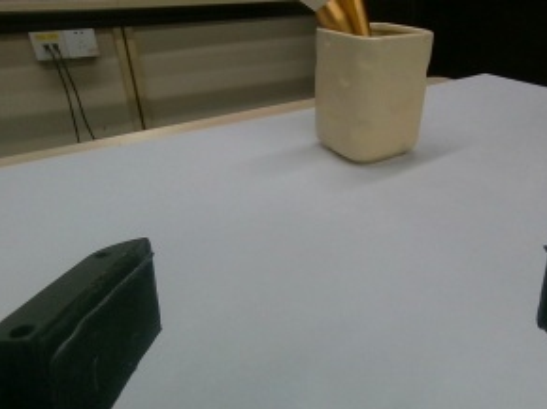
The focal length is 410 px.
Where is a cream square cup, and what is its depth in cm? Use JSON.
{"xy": [370, 66], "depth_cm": 32.5}
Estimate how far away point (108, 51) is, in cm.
128.4
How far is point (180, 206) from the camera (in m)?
0.313
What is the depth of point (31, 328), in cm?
6.1
